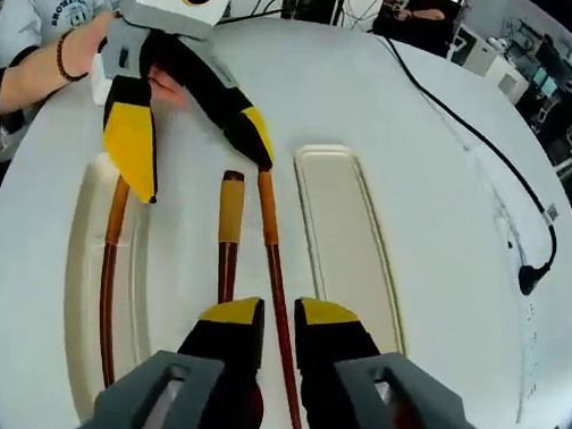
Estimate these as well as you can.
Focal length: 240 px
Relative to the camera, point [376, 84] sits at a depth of 27.1 cm.
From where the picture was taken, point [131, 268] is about 12.7 cm away.
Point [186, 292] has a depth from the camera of 13.1 cm.
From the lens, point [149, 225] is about 14.4 cm away.
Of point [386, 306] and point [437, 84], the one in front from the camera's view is point [386, 306].
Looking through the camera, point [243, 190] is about 16.3 cm away.
